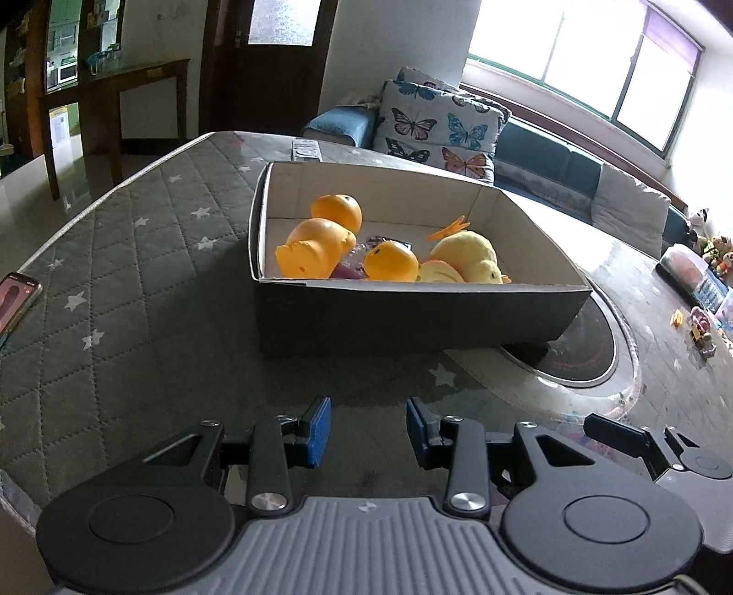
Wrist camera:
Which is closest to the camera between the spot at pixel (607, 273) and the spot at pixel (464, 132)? the spot at pixel (607, 273)
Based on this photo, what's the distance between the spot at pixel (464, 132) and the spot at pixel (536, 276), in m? 1.41 meters
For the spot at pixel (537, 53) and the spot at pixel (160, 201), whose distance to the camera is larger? the spot at pixel (537, 53)
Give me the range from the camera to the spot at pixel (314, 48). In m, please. 1.50 meters
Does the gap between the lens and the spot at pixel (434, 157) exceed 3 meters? no
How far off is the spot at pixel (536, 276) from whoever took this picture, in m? 0.33 meters
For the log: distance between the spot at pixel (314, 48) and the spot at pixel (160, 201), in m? 1.85 meters
